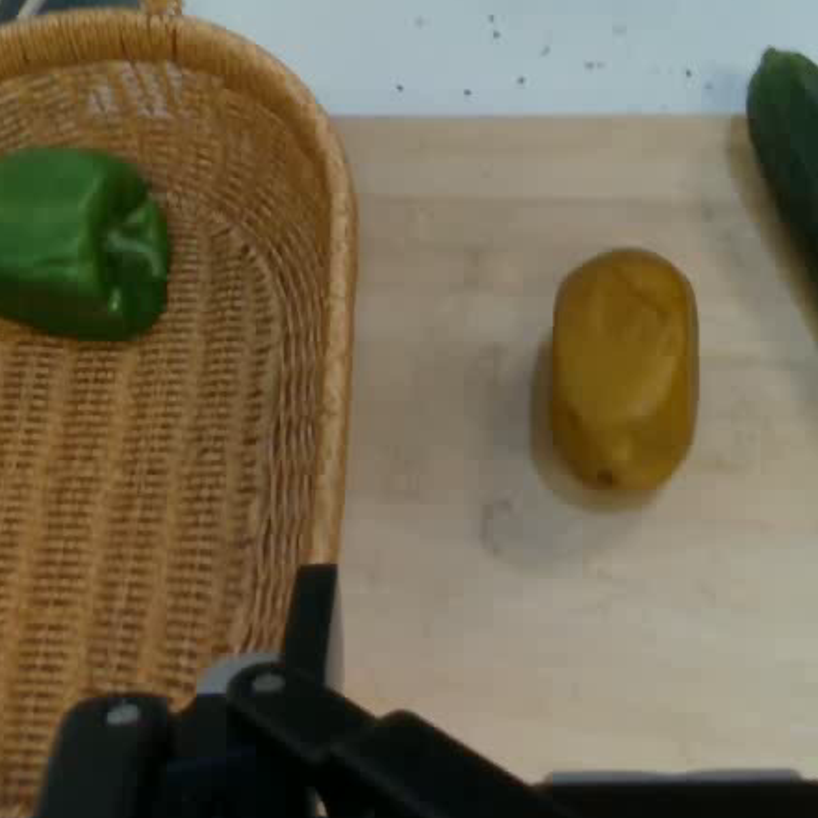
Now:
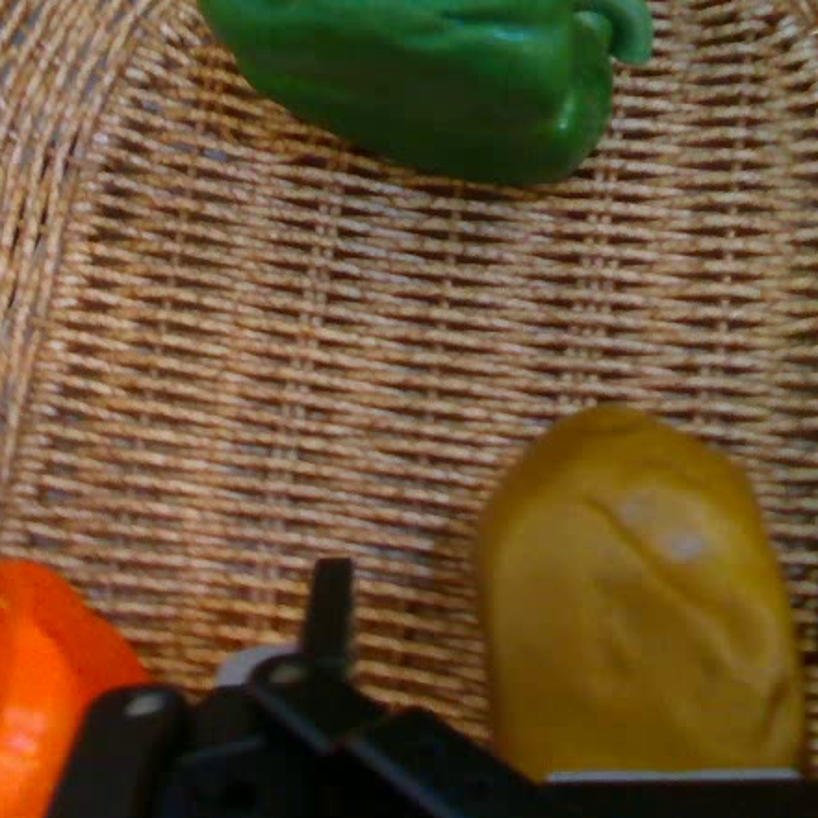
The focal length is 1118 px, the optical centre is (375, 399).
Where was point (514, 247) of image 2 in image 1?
[121, 371]
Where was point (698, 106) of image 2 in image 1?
[210, 294]
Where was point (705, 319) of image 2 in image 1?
[209, 393]
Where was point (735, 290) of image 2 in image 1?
[224, 377]
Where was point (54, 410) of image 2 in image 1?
out of view
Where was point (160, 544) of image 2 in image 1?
out of view
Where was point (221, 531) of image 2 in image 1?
out of view
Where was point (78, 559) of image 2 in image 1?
out of view
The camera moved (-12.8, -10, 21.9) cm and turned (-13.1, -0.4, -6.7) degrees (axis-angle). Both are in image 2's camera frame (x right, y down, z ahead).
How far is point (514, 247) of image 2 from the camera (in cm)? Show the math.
Match in image 1: (121, 371)
Lens distortion: small
Without the rotation = (121, 371) rotated by (13.1, 0.4, 6.7) degrees = (141, 79)
Disparity in x = 141 − 514 = -373 px
Pixels from centre = 141 − 375 = -234 px
Depth = (focal length × move right − pixels from centre × move ahead) ÷ disparity = (1118 × (-12.8) − (-234) × 21.9) ÷ (-373) = (-14310.4 − (-5124.6)) ÷ (-373) = -9185.8 ÷ (-373) = 24.6 cm
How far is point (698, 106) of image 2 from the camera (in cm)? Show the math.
Match in image 1: (210, 294)
Lens distortion: small
Without the rotation = (210, 294) rotated by (13.1, 0.4, 6.7) degrees = (239, 7)
Disparity in x = 239 − 698 = -459 px
Pixels from centre = 239 − 375 = -136 px
Depth = (focal length × move right − pixels from centre × move ahead) ÷ disparity = (1118 × (-12.8) − (-136) × 21.9) ÷ (-459) = (-14310.4 − (-2978.4)) ÷ (-459) = -11332 ÷ (-459) = 24.7 cm
